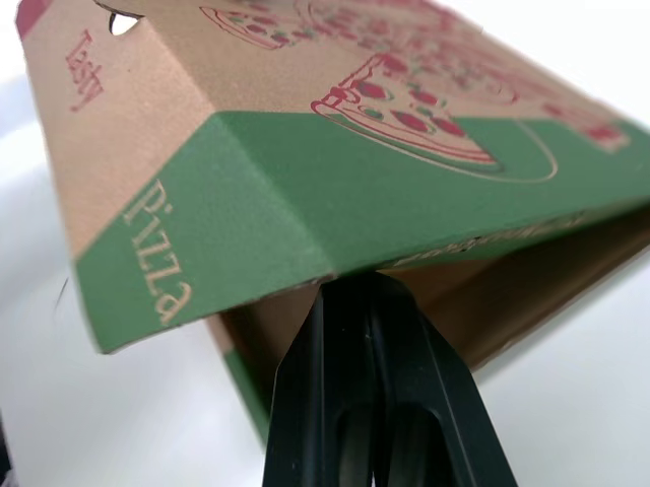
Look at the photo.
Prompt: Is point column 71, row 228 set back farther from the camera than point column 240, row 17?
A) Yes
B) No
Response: B)

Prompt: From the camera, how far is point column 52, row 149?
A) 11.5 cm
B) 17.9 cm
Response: A)

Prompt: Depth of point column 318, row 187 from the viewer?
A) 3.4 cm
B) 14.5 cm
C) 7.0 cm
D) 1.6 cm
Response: C)

